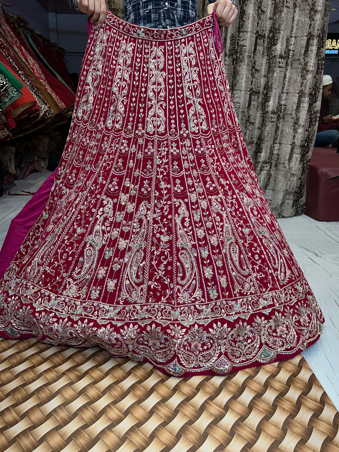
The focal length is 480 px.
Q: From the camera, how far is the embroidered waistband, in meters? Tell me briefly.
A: Somewhere near 1.75 metres.
